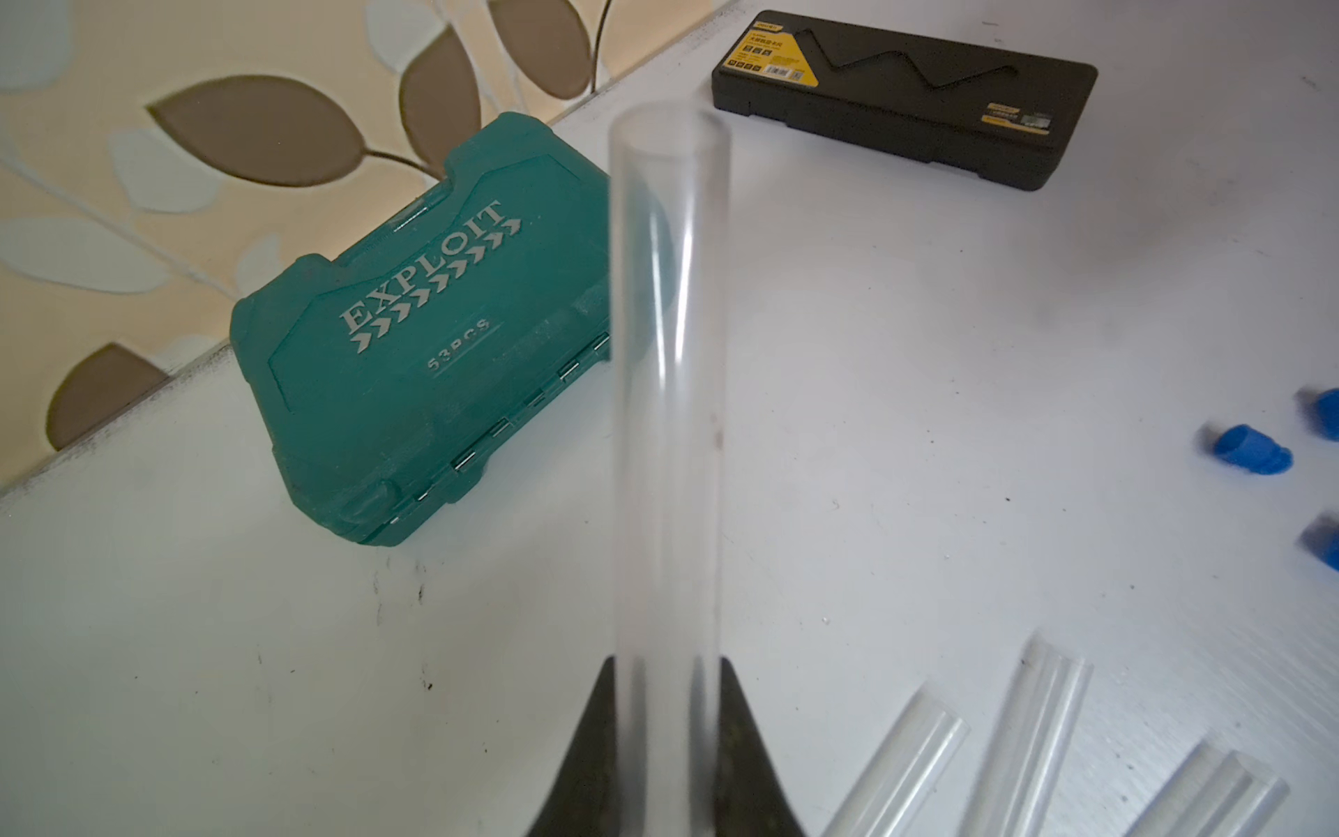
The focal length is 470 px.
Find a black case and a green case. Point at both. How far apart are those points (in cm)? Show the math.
Black case: pixel (978, 109), depth ≈ 30.1 cm
Green case: pixel (406, 347), depth ≈ 25.6 cm
Offset in the image plane ≈ 37.5 cm
Depth offset = 30.1 - 25.6 = 4.5 cm
Straight-line distance = sqrt(offset in the image plane^2 + depth offset^2) = sqrt(37.5^2 + 4.5^2) = 37.8 cm
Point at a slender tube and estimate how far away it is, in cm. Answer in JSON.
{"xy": [895, 786], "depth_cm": 18.9}
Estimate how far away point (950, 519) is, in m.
0.226
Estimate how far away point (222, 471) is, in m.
0.312
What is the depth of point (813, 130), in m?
0.351
